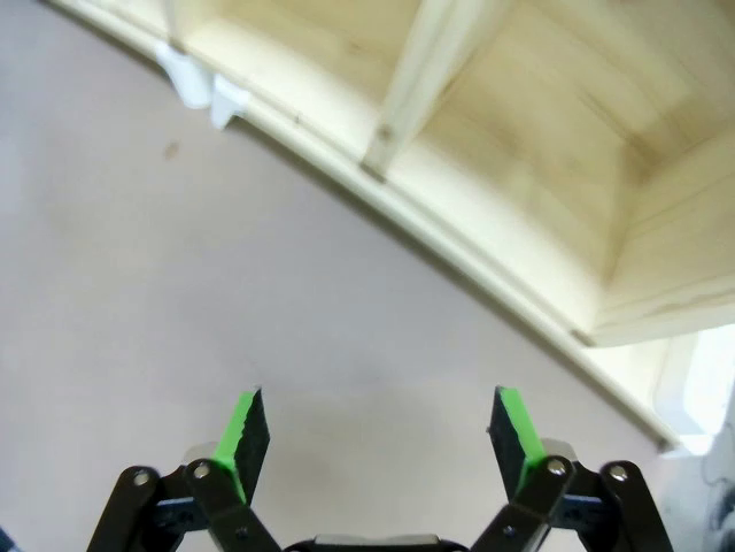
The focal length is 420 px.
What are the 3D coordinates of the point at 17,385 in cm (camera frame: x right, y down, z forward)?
(-28.1, 8.1, 24.1)

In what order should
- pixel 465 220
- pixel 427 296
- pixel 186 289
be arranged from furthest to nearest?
pixel 427 296
pixel 186 289
pixel 465 220

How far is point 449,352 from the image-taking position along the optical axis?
315mm

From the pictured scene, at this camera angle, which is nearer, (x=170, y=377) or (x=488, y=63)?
(x=170, y=377)

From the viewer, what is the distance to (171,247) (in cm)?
29.1

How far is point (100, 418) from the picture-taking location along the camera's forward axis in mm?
253

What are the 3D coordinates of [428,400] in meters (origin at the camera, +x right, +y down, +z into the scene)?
(0.046, 0.087, 0.304)

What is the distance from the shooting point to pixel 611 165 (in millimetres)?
304

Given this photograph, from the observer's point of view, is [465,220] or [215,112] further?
[215,112]

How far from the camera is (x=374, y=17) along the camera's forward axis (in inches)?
11.38

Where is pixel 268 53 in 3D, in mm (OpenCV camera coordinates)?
(-73, -169, 266)

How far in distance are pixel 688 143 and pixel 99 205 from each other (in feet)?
1.604

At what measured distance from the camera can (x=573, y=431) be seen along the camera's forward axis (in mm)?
320

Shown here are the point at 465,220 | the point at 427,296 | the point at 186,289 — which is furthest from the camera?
the point at 427,296

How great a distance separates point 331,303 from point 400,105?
0.156 m

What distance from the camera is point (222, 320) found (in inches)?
11.34

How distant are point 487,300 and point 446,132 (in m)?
0.138

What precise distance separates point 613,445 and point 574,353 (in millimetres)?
130

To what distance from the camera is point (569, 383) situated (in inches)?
12.94

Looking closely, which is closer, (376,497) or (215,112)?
(376,497)

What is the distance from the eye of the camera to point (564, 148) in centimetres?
29.6

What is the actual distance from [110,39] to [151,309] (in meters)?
0.295

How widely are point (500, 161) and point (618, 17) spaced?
152 mm
